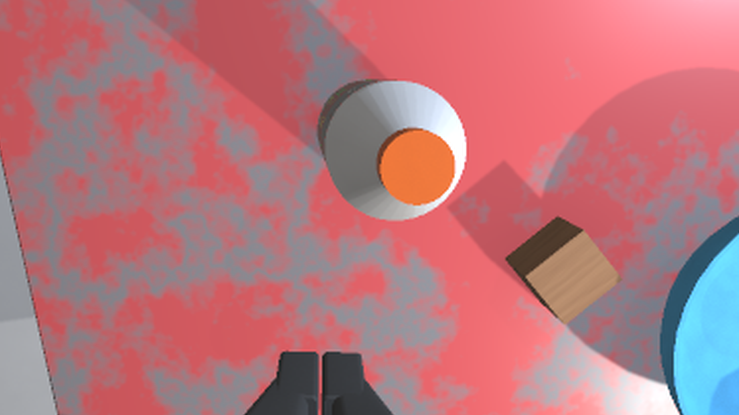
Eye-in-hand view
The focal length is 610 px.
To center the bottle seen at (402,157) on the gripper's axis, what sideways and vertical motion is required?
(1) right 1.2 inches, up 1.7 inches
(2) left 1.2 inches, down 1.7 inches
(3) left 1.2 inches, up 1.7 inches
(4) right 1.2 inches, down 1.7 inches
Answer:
(1) right 1.2 inches, up 1.7 inches
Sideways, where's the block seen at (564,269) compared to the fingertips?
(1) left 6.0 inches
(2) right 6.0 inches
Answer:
(2) right 6.0 inches
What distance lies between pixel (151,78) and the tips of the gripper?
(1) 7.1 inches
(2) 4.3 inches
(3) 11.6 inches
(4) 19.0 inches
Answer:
(3) 11.6 inches
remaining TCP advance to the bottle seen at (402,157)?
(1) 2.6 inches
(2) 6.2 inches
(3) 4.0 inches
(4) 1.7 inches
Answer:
(3) 4.0 inches
